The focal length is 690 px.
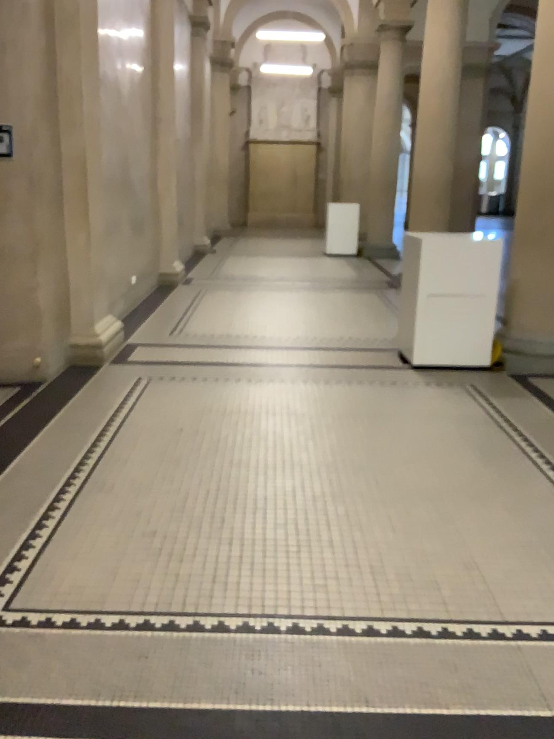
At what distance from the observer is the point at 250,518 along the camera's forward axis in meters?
2.91

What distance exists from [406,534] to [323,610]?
65 centimetres

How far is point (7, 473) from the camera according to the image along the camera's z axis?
3.30 m

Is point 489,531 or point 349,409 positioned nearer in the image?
point 489,531

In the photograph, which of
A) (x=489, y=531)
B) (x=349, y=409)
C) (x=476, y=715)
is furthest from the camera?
(x=349, y=409)

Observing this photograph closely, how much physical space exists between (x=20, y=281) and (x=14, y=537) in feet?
7.82

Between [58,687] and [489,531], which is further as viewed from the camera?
[489,531]

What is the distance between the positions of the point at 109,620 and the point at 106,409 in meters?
2.10

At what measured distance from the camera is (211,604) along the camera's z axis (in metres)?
2.32

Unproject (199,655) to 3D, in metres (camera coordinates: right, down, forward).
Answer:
(-0.23, 0.85, 2.07)

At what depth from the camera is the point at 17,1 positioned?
418 cm

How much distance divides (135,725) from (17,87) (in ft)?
12.8

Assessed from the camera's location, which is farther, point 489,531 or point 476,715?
point 489,531

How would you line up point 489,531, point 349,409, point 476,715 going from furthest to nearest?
point 349,409
point 489,531
point 476,715

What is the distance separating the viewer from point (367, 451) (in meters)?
3.66

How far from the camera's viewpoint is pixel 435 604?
2341 mm

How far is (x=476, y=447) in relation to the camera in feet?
12.3

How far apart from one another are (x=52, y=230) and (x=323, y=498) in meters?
2.79

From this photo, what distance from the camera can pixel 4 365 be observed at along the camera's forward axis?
471cm

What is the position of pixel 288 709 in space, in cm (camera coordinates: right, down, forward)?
(3, 91, 187)

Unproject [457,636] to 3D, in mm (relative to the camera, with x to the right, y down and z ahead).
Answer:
(568, 839, 2186)

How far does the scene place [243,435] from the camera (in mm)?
3826

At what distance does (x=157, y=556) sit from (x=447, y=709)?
1174mm
